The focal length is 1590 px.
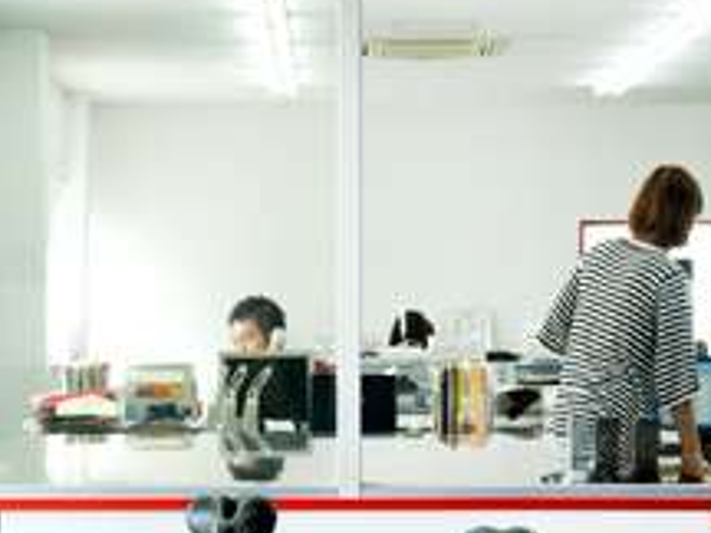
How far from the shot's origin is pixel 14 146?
359 cm

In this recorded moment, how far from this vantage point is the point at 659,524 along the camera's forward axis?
3.20m

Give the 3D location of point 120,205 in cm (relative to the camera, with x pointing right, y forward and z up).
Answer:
(-53, 355, 14)

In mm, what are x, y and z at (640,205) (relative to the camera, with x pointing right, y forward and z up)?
(678, 3776, 145)

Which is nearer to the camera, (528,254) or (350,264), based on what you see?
(350,264)

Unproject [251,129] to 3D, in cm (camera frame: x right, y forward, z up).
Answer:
(-23, 344, 30)

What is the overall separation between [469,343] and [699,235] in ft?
1.97

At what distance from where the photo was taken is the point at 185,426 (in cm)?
341

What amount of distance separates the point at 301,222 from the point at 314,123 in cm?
21

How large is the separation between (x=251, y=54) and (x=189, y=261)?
474 mm

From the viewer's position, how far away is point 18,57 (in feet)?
12.0

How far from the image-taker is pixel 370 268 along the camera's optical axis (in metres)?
3.32

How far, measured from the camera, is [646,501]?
3.20m

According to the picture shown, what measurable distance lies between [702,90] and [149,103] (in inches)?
63.7

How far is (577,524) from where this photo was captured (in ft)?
10.5

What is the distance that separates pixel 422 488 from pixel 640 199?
99 cm

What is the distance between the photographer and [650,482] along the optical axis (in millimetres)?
3309

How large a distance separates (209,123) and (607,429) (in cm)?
109

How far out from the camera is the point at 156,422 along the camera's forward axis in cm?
336

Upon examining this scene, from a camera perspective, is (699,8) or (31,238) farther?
(699,8)

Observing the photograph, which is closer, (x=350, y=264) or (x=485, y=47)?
(x=350, y=264)
